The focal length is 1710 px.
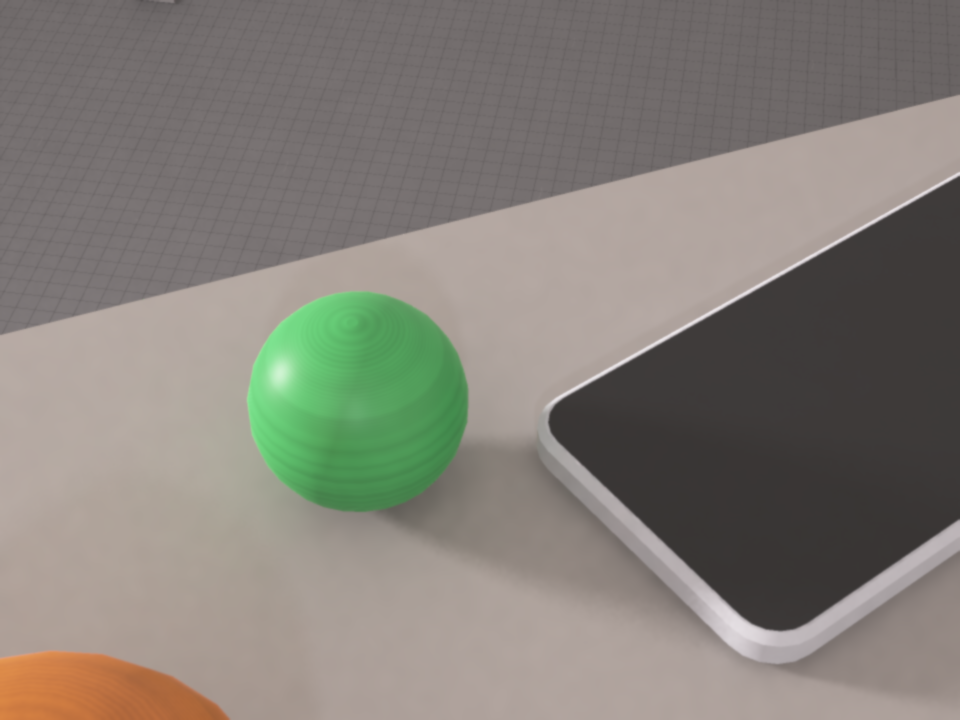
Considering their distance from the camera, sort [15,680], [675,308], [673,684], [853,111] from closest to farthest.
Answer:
[15,680], [673,684], [675,308], [853,111]

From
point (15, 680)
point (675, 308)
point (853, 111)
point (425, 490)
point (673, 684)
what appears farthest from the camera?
point (853, 111)

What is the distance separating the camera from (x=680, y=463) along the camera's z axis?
1.028ft

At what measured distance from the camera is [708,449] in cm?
31.6

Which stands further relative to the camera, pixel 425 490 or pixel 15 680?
pixel 425 490

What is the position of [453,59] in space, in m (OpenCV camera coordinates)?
(-0.034, -0.387, 2.198)

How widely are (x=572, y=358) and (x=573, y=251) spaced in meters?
0.032

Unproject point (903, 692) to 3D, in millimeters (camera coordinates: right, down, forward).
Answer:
(72, 56, 288)

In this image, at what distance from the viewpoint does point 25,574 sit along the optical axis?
30.7cm

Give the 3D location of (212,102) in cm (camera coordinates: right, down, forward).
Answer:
(-33.5, -32.3, 213.7)

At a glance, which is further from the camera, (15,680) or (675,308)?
(675,308)

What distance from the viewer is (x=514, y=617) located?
29.9 centimetres

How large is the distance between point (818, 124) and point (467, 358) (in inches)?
71.89

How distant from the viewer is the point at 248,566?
308mm

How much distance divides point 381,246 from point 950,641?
14.6 cm

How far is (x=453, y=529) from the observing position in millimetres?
313

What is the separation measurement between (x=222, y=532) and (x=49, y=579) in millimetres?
32

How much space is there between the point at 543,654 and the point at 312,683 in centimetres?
4.0

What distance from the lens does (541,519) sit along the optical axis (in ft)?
1.033

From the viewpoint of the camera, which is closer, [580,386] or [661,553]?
[661,553]

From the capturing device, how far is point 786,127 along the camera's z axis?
209.4 cm

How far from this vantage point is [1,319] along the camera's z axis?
73.37 inches
